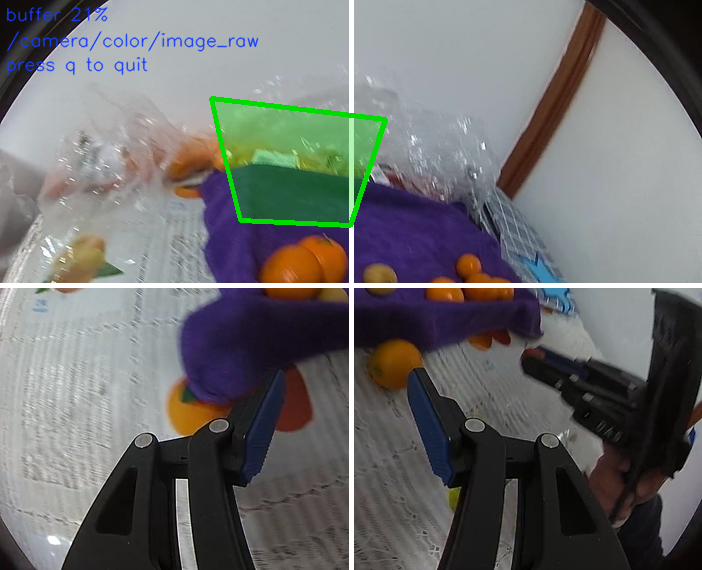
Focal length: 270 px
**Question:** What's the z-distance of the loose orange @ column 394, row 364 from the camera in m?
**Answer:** 0.159

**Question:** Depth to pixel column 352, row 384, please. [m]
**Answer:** 0.169

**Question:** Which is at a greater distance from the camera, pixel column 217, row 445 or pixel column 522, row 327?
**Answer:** pixel column 522, row 327

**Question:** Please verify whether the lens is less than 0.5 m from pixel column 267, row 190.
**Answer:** Yep

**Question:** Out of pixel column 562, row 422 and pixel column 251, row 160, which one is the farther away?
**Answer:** pixel column 251, row 160

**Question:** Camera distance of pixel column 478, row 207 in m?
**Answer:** 0.429

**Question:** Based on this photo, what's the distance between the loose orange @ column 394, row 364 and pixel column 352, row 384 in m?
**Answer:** 0.031

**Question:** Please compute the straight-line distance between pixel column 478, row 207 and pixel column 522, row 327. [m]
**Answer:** 0.258

